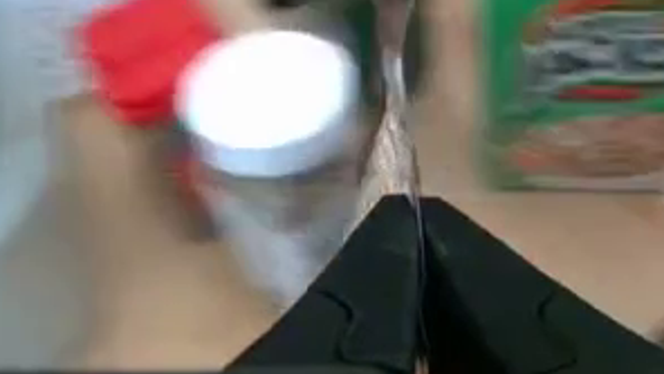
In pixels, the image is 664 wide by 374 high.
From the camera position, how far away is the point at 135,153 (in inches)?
13.40

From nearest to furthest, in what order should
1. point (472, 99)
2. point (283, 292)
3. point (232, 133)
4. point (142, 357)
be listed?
point (232, 133) → point (283, 292) → point (142, 357) → point (472, 99)

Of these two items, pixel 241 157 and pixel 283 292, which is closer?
pixel 241 157

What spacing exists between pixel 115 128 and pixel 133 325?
4.26 inches

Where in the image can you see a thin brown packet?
(389, 81)

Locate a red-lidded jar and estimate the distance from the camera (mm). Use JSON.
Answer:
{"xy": [146, 45], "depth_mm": 259}

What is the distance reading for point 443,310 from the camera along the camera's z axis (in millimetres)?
84

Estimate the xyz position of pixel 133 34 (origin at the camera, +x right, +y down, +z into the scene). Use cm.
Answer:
(-7.3, -5.6, 26.3)

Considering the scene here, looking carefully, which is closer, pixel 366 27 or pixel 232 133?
pixel 232 133

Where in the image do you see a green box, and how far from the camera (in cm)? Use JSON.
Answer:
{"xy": [613, 16], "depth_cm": 21.9}

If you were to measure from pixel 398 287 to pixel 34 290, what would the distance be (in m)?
0.206

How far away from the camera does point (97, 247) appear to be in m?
0.311

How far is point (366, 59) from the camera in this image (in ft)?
0.977

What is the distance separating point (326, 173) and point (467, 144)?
4.96 inches

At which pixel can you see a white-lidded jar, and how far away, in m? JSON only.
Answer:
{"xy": [272, 126], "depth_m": 0.192}

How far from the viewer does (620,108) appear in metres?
0.249

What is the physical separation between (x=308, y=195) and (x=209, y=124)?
34 millimetres

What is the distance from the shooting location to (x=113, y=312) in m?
0.291

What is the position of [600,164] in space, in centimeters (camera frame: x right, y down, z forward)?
(10.2, -0.9, 27.5)

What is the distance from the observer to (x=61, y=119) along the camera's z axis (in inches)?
14.27

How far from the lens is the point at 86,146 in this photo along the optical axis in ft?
1.141
